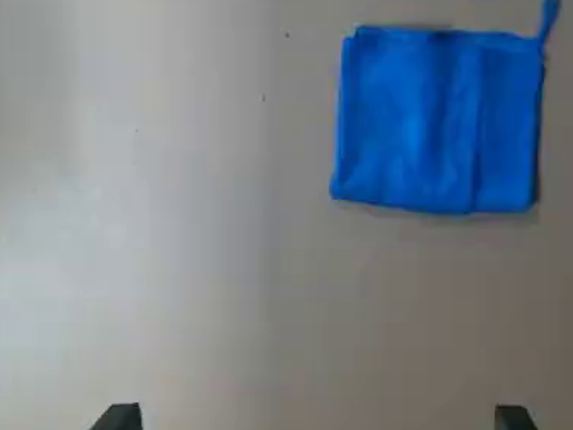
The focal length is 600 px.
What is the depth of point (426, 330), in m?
0.54
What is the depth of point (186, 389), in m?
0.56
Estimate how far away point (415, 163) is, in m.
0.50
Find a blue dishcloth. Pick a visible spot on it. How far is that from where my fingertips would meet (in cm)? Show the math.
Where the fingertips would meet: pixel (322, 410), depth: about 15.6 cm
Blue dishcloth: pixel (440, 106), depth: about 49.7 cm
Ahead = object depth - fingertip depth = 49.7 - 15.6 = 34.1 cm
Right of the fingertips: about 7.9 cm
Down from the fingertips: about -13.4 cm
Total distance = sqrt(ahead^2 + right^2 + down^2) = sqrt(34.1^2 + 7.9^2 + (-13.4)^2) = 37.5 cm
